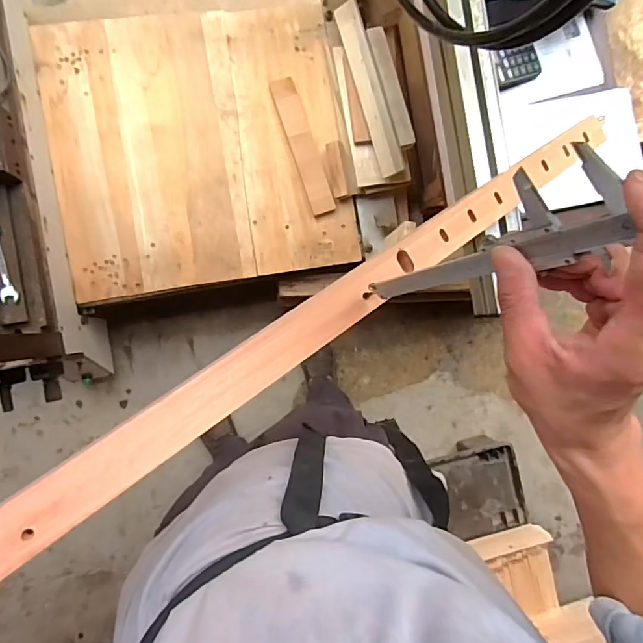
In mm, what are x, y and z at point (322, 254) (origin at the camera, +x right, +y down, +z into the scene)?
(2, -172, 1180)

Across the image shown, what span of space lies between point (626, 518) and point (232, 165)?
1.099 metres

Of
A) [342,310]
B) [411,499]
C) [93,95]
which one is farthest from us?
[93,95]

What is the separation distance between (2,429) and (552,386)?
1.510 meters

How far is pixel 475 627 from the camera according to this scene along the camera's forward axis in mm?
292

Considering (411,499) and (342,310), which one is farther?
(411,499)

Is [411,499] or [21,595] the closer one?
[411,499]

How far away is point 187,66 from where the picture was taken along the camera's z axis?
3.818 feet

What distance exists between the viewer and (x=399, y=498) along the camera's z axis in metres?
0.460

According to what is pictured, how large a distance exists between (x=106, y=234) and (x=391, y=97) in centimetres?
77.1

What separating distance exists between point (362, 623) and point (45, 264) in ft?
3.328

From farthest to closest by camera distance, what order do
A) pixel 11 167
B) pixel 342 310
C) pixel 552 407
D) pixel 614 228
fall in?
1. pixel 11 167
2. pixel 342 310
3. pixel 552 407
4. pixel 614 228

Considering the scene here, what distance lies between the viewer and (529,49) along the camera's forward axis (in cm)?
92.7

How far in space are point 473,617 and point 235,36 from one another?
4.336 feet

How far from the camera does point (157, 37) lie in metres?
1.153

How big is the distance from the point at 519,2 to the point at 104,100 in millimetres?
958

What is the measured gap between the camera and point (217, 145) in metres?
1.160

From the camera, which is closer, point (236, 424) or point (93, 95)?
point (93, 95)

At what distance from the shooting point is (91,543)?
136.4 centimetres

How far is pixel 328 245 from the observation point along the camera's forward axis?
1184 millimetres

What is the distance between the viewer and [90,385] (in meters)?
1.365

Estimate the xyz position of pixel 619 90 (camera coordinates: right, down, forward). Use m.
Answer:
(0.603, -0.467, 0.934)

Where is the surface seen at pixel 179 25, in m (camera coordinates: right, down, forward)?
(-0.365, -0.760, 1.162)
